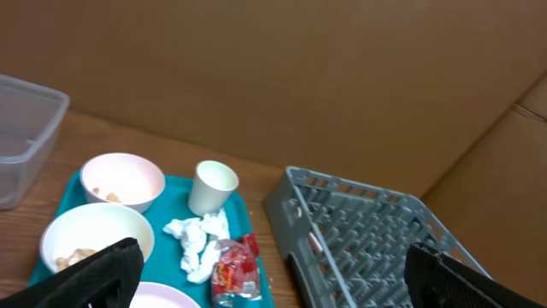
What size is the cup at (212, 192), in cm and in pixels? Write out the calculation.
True span ≈ 9.3 cm
Opposite edges: (208, 212), (220, 162)
Apparent span = √((220 − 208)² + (212 − 162)²) = 51 px
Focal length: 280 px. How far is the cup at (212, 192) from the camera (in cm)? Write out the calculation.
Depth = focal length × true span ÷ apparent span = 280 × 9.3 ÷ 51 = 51.1 cm
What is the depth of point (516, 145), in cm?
86.1
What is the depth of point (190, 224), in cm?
42.6
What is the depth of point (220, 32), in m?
0.549
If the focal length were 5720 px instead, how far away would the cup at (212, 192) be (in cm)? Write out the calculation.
Depth = focal length × true span ÷ apparent span = 5720 × 9.3 ÷ 51 = 1043.1 cm
